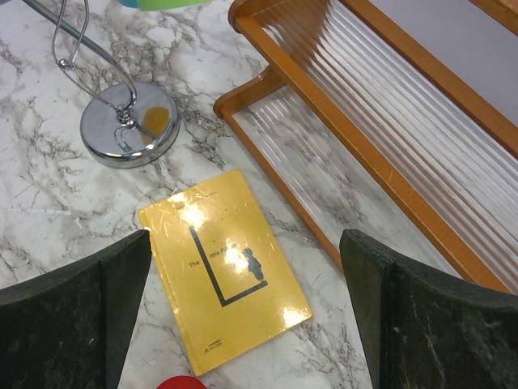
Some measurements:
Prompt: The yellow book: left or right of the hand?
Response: Left

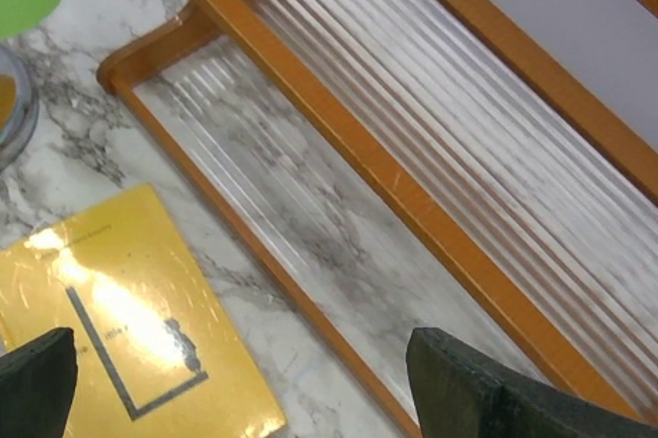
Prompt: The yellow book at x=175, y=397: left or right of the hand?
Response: Left

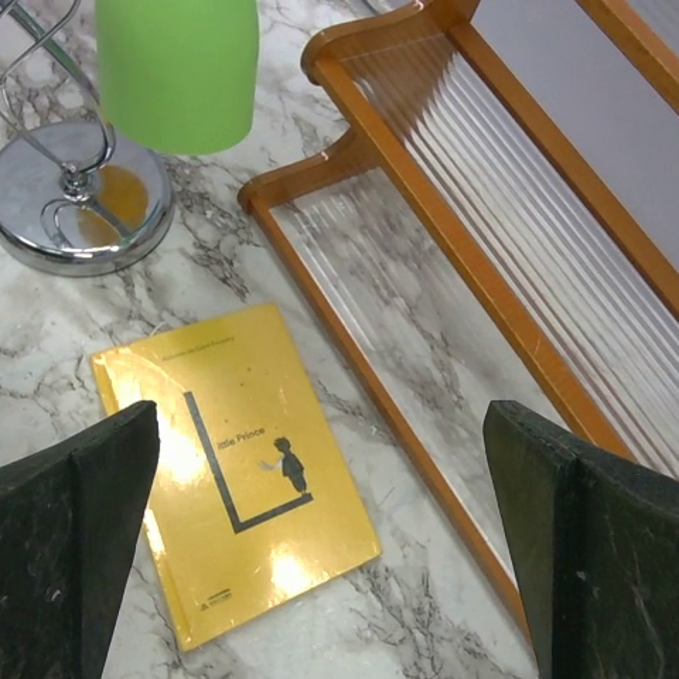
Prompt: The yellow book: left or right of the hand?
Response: Left

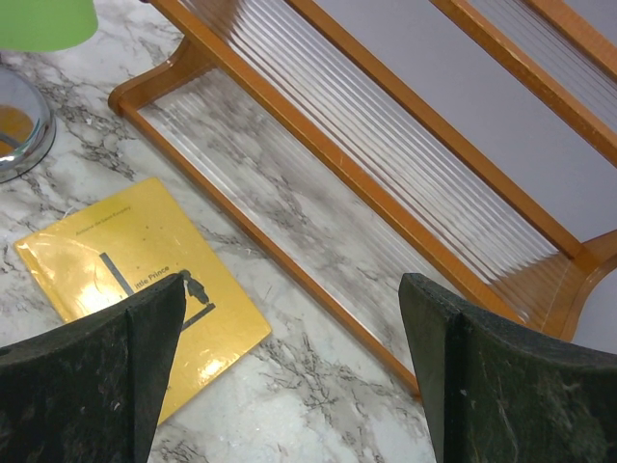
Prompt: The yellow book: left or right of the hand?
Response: Left

